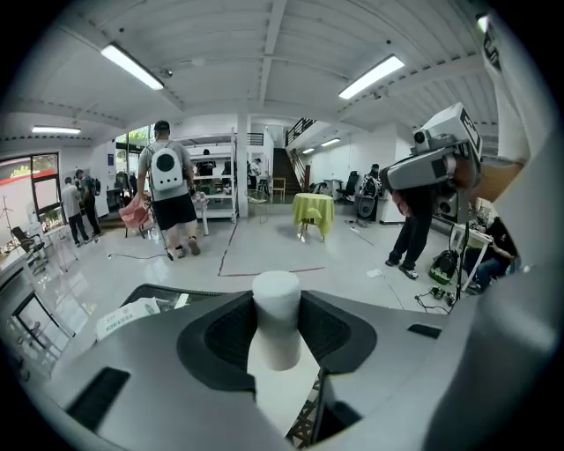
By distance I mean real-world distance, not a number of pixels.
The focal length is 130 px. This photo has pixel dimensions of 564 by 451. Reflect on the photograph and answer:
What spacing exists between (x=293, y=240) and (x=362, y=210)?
203.6 centimetres

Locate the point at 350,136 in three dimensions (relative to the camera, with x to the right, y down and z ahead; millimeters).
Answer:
(2463, -3108, 3822)

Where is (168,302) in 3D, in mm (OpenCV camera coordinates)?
(-335, 233, 296)

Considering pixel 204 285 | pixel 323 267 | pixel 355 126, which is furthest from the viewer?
pixel 355 126

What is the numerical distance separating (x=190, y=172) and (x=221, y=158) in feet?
4.758

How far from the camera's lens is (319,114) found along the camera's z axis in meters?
2.671

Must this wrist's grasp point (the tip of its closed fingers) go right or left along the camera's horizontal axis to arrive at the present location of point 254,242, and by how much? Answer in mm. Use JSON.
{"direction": "left", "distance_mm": 404}

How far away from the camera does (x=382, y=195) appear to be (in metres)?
2.848

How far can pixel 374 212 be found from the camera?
2896mm

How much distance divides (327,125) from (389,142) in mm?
1802

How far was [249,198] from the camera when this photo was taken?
9.665 ft

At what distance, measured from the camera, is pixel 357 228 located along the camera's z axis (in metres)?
2.703

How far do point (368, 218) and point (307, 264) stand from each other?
2458 mm

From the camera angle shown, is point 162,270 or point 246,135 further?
point 246,135

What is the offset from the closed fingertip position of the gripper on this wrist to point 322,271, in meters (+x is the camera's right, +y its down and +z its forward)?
(0.474, 0.477, 1.323)

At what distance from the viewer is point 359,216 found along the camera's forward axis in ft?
10.048

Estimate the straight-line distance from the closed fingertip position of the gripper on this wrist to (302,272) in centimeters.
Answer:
141.8

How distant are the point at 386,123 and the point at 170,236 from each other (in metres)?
5.213

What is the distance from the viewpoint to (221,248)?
70.97 inches

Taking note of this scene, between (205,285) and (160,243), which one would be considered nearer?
(205,285)

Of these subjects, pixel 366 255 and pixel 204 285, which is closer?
pixel 204 285

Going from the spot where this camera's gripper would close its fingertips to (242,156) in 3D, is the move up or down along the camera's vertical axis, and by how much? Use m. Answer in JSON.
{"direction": "up", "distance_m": 1.635}

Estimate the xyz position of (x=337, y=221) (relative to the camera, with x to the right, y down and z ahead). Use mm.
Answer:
(1409, -97, 3119)

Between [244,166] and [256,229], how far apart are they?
1533 mm

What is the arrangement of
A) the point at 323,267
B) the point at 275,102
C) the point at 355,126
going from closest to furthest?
the point at 323,267 < the point at 275,102 < the point at 355,126

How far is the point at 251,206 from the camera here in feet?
11.097

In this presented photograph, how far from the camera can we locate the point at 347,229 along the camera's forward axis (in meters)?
2.655
